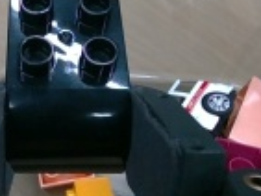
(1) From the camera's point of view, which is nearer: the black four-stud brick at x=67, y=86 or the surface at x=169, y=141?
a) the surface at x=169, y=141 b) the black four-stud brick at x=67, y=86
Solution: a)
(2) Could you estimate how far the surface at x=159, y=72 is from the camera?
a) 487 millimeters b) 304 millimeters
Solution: b)
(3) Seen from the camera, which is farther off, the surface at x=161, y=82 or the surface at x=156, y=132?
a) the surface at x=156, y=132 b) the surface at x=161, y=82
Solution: b)
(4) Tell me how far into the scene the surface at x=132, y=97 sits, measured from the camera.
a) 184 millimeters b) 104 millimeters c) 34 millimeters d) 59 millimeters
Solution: b)
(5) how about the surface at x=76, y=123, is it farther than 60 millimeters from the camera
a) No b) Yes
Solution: b)
